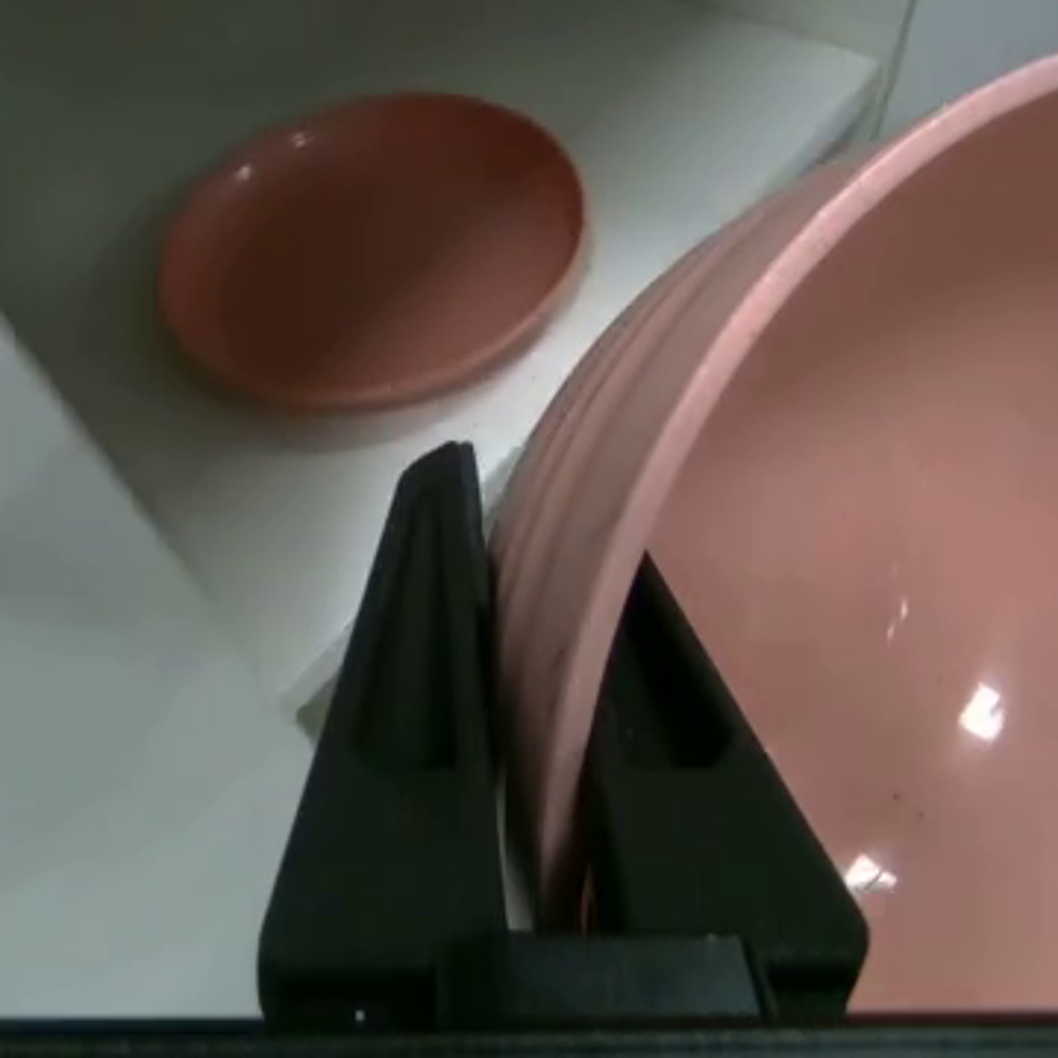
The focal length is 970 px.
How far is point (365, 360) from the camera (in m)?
0.357
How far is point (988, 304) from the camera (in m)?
0.145
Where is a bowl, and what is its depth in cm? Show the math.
Pixel: (383, 233)
Edge pixels: (166, 252), (580, 252)
Size in the image = 580 - 166 = 414 px
Actual size: about 17.0 cm
Distance from the camera = focal length * actual size / size in the image = 970 * 17.0 / 414 = 39.8 cm
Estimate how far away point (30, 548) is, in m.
0.168
